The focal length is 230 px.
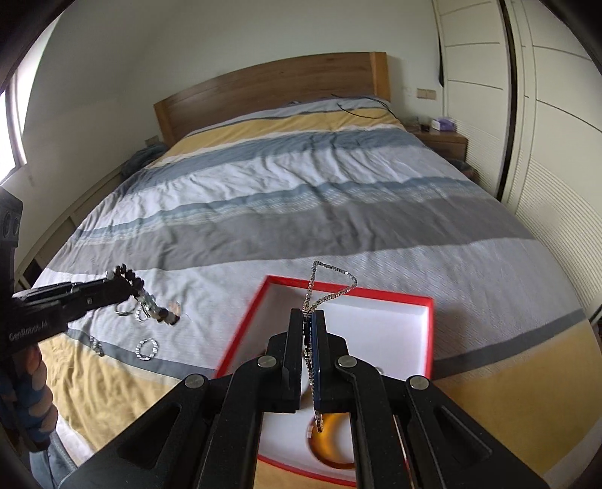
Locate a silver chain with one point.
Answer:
[331,282]

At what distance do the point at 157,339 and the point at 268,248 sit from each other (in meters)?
0.241

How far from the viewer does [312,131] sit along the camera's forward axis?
1.072m

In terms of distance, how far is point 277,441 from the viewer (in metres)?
0.179

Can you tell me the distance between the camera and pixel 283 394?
0.067 metres

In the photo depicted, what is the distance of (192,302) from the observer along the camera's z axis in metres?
0.331

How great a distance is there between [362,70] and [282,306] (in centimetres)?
170.5

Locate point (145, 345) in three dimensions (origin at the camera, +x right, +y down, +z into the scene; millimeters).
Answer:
(-251, 139, 277)

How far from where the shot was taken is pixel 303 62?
3.947 feet

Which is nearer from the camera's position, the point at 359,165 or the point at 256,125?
the point at 359,165

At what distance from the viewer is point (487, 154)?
1009 mm

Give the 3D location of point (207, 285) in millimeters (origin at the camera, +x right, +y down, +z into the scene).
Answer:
(-161, 47, 353)

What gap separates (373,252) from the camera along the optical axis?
344 millimetres

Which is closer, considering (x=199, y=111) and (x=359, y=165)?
(x=359, y=165)

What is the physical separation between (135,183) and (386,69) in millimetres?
1822

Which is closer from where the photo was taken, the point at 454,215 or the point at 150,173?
the point at 454,215

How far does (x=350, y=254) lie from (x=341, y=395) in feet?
0.960

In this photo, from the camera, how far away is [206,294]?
0.339m

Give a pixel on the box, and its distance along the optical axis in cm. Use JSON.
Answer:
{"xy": [429, 312], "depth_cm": 22.3}
